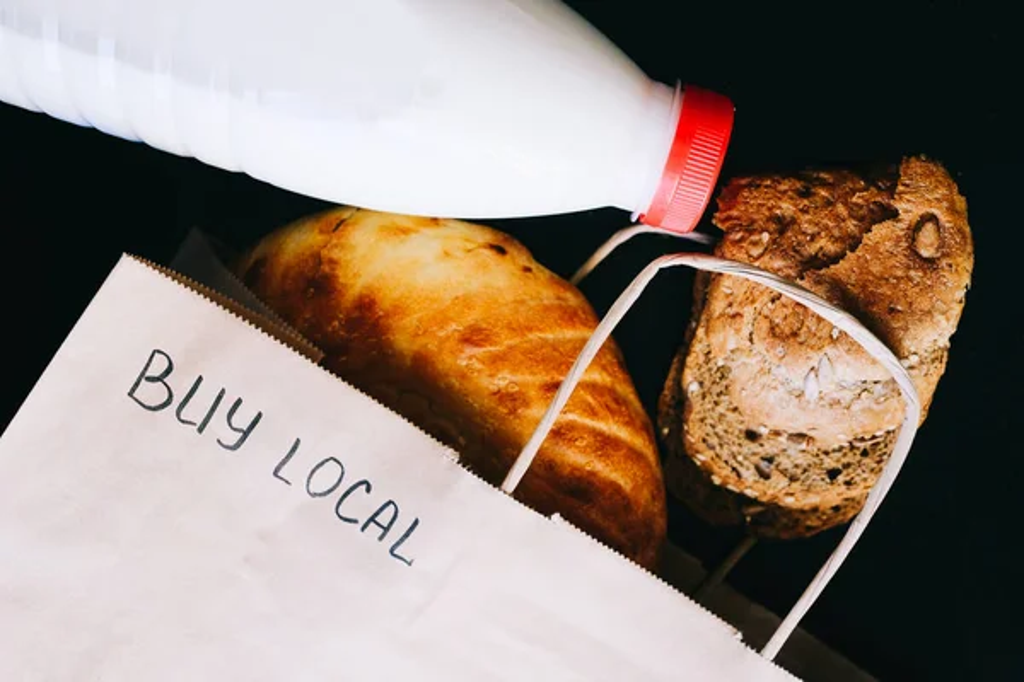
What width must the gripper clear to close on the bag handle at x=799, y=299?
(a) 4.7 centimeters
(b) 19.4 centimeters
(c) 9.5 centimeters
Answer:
c
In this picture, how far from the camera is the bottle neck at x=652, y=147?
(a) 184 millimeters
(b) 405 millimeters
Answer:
b
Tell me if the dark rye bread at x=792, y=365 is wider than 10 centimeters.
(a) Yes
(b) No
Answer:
b
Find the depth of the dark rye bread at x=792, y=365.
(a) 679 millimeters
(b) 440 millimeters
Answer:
b
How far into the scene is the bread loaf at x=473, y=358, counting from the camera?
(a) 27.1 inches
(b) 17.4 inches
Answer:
b
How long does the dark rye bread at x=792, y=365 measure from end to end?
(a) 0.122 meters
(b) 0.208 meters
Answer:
a
